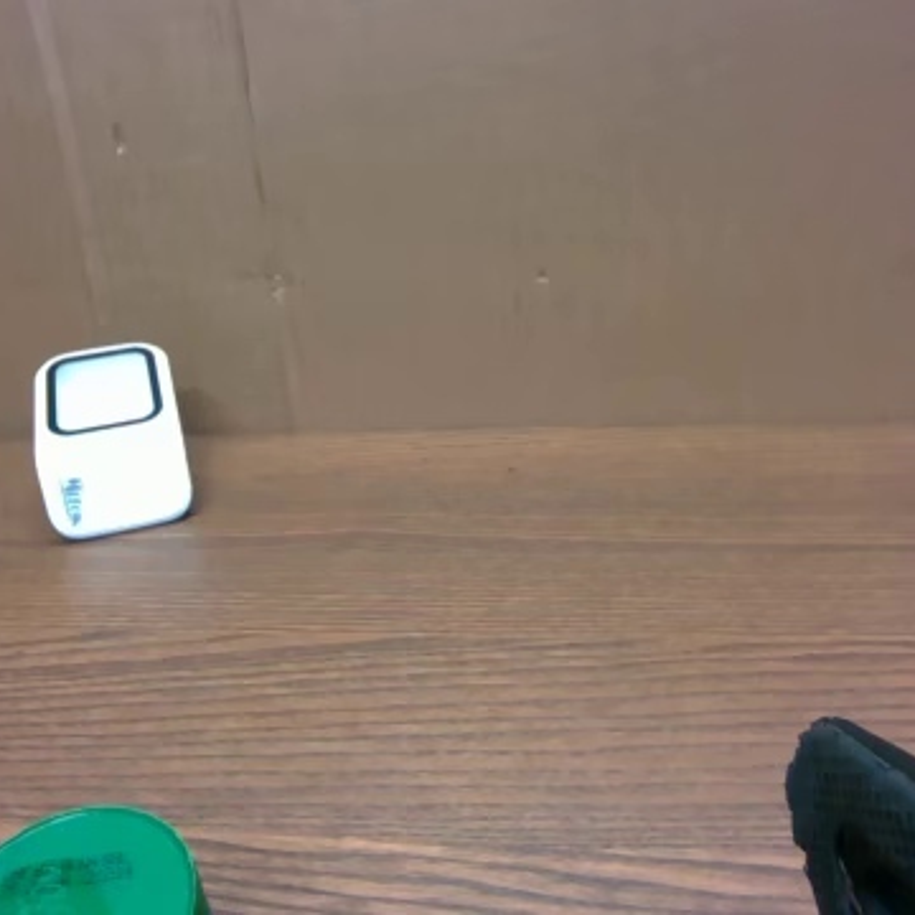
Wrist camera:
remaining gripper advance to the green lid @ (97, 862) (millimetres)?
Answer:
Roughly 73 millimetres.
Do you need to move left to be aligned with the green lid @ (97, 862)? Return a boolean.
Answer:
True
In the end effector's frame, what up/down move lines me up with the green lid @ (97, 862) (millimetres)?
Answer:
109 millimetres down.
